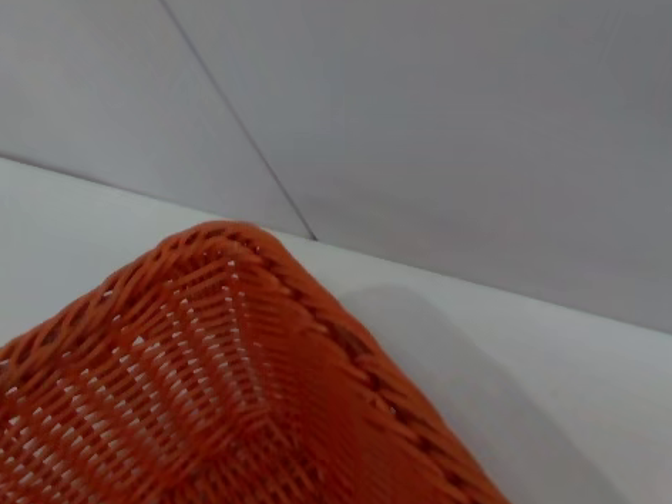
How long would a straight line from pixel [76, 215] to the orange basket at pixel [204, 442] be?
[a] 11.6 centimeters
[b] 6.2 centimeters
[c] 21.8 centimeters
[c]
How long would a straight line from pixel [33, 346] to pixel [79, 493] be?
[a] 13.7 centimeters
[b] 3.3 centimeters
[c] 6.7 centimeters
[c]
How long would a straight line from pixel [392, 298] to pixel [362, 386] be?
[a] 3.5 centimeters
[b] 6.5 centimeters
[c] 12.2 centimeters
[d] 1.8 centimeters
[c]
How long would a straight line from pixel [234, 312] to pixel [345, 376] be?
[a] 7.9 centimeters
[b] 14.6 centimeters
[a]
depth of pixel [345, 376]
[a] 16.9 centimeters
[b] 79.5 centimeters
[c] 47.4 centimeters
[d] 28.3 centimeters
[d]
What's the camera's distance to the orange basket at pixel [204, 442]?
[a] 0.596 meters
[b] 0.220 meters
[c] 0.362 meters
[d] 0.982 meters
[c]
